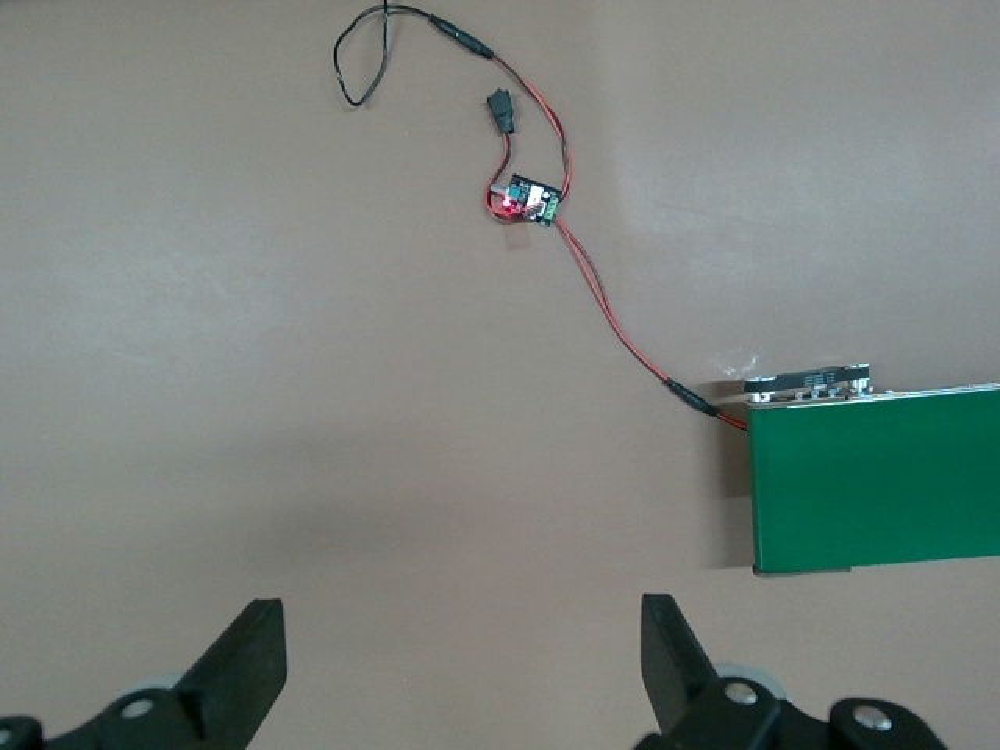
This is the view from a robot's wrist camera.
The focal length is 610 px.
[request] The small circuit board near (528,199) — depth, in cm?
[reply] ~56.5 cm.
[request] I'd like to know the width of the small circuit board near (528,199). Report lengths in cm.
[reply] ~3.6 cm.
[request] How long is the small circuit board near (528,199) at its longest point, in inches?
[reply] ~2.1 in.
